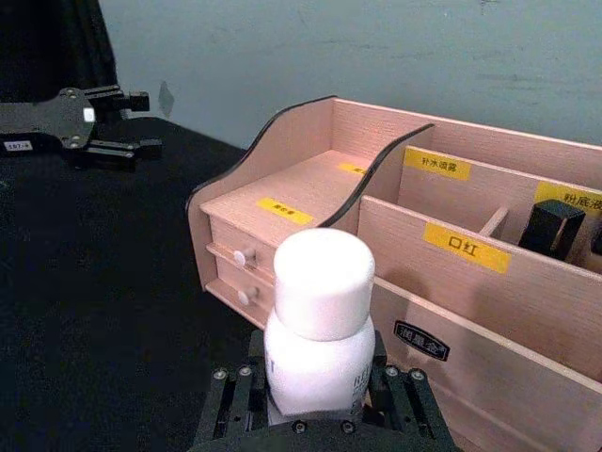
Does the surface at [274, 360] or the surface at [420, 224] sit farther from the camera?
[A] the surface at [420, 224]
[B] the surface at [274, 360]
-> [A] the surface at [420, 224]
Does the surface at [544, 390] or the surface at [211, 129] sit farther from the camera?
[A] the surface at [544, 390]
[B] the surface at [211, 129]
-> [B] the surface at [211, 129]
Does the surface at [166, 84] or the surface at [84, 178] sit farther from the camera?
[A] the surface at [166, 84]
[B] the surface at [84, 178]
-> [A] the surface at [166, 84]
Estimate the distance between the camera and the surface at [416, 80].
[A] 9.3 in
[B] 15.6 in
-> [B] 15.6 in
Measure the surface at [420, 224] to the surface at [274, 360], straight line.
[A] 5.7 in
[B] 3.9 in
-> [A] 5.7 in
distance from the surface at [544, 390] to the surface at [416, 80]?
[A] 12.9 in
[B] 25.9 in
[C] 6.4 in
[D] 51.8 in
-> [A] 12.9 in
